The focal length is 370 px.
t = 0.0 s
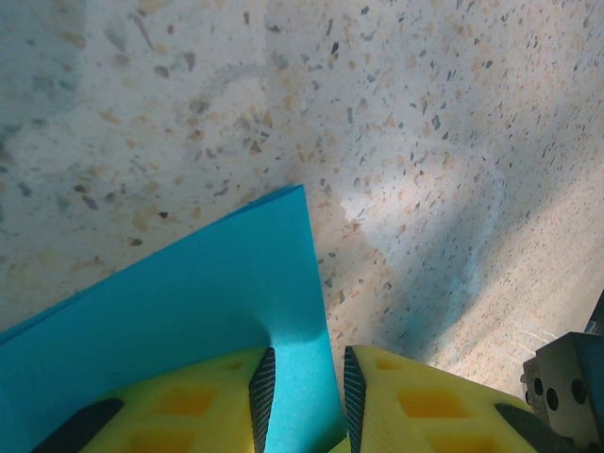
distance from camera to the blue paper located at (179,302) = 6.9 centimetres
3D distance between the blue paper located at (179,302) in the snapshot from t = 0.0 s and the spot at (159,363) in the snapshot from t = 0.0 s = 1.3 centimetres
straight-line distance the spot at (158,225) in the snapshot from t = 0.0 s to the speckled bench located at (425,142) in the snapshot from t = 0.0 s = 7.6 centimetres
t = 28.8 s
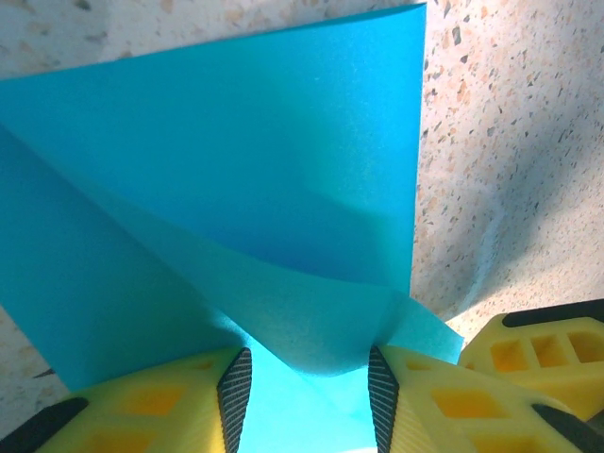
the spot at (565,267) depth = 24.7 centimetres
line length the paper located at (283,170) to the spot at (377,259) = 4.6 centimetres
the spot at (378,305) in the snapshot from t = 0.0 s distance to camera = 12.0 centimetres
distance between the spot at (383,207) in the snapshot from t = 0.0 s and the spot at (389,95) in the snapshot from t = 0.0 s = 3.0 centimetres
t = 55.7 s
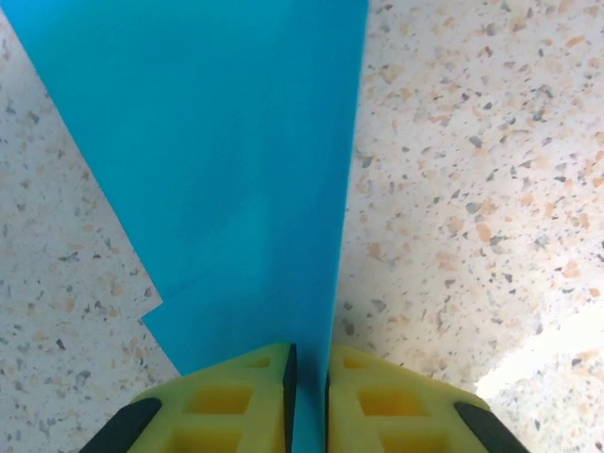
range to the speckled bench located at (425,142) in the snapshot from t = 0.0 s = 10.4 centimetres
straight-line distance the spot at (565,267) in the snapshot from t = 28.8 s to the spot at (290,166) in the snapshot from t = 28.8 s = 25.3 centimetres
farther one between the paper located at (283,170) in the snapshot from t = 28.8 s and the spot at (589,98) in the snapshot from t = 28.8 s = the spot at (589,98) in the snapshot from t = 28.8 s
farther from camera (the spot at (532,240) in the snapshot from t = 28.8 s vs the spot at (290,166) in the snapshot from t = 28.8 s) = the spot at (532,240) in the snapshot from t = 28.8 s
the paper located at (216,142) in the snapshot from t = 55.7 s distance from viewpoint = 9.9 centimetres
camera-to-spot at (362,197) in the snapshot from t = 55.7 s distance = 9.3 centimetres
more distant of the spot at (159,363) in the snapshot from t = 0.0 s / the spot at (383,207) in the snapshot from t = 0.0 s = the spot at (383,207) in the snapshot from t = 0.0 s
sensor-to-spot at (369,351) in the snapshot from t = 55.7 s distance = 9.4 centimetres
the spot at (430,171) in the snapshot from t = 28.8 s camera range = 11.0 centimetres
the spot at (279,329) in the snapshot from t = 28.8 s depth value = 9.4 centimetres
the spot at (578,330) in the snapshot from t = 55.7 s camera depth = 8.5 centimetres
